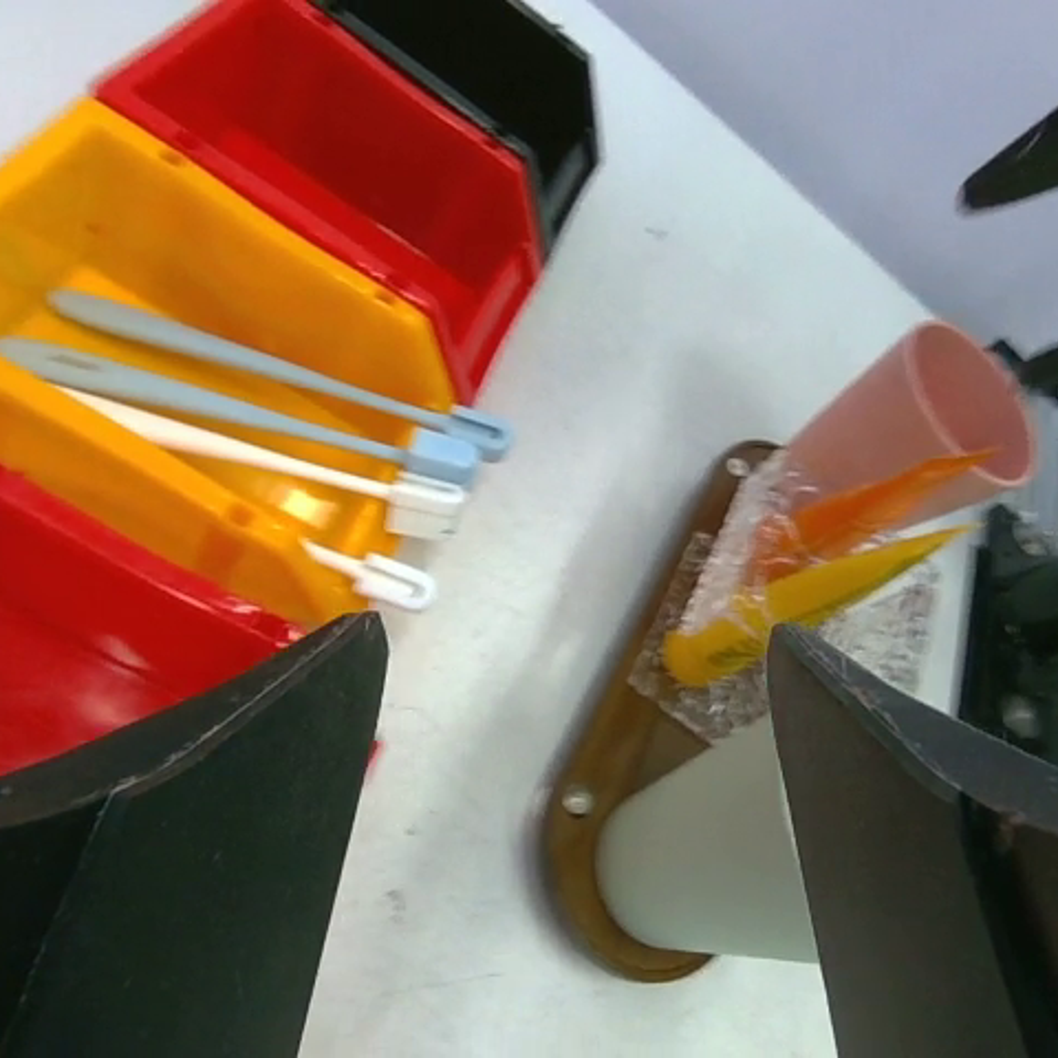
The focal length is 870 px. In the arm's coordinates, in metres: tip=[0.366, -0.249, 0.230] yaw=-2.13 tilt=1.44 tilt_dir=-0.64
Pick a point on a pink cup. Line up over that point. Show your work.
Pink cup: pixel (854, 450)
Where the gripper would land: (293, 847)
Error right in the image ≈ 0.198 m
Error up in the image ≈ 0.181 m
Image right, in the arm's axes = (cos(yaw), sin(yaw)) = (cos(-2.13), sin(-2.13)) = (-0.531, -0.848)
Image up, in the arm's axes = (-sin(yaw), cos(yaw)) = (0.848, -0.531)
Move = error right × image right + error up × image up = 0.198 × (-0.531, -0.848) + 0.181 × (0.848, -0.531) = (0.048, -0.264) m
New position = tip + move = (0.366, -0.249) + (0.048, -0.264) = (0.414, -0.513) m
Distance to move = √(0.048² + (-0.264)²) = 0.268 m
Already lined up (within 0.02 m)? 0.268 ≥ 0.02, so no
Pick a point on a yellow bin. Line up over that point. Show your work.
Yellow bin: pixel (100, 210)
Where the gripper would land: (293, 847)
Error right in the image ≈ -0.125 m
Error up in the image ≈ 0.214 m
Image right, in the arm's axes = (cos(yaw), sin(yaw)) = (cos(-2.13), sin(-2.13)) = (-0.531, -0.848)
Image up, in the arm's axes = (-sin(yaw), cos(yaw)) = (0.848, -0.531)
Move = error right × image right + error up × image up = -0.125 × (-0.531, -0.848) + 0.214 × (0.848, -0.531) = (0.248, -0.008) m
New position = tip + move = (0.366, -0.249) + (0.248, -0.008) = (0.614, -0.257) m
Distance to move = √(0.248² + (-0.008)²) = 0.248 m
Already lined up (within 0.02 m)? 0.248 ≥ 0.02, so no
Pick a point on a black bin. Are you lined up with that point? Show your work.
Black bin: pixel (490, 56)
Where the gripper would land: (293, 847)
Error right in the image ≈ 0.016 m
Error up in the image ≈ 0.421 m
Image right, in the arm's axes = (cos(yaw), sin(yaw)) = (cos(-2.13), sin(-2.13)) = (-0.531, -0.848)
Image up, in the arm's axes = (-sin(yaw), cos(yaw)) = (0.848, -0.531)
Move = error right × image right + error up × image up = 0.016 × (-0.531, -0.848) + 0.421 × (0.848, -0.531) = (0.349, -0.237) m
New position = tip + move = (0.366, -0.249) + (0.349, -0.237) = (0.715, -0.486) m
Distance to move = √(0.349² + (-0.237)²) = 0.422 m
Lined up (within 0.02 m)? 0.422 ≥ 0.02, so no
